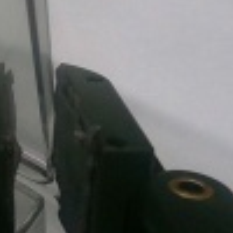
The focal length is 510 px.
please estimate depth for point (x=145, y=50)
Options: 34.4 inches | 17.5 inches | 4.6 inches | 8.9 inches
8.9 inches
Let me know the depth of point (x=152, y=129).
Options: 12.9 inches | 8.1 inches | 5.0 inches | 3.1 inches
8.1 inches
How far does point (x=182, y=45) lie from the point of view of this shot?
Options: 4.1 inches | 1.9 inches | 9.1 inches
9.1 inches
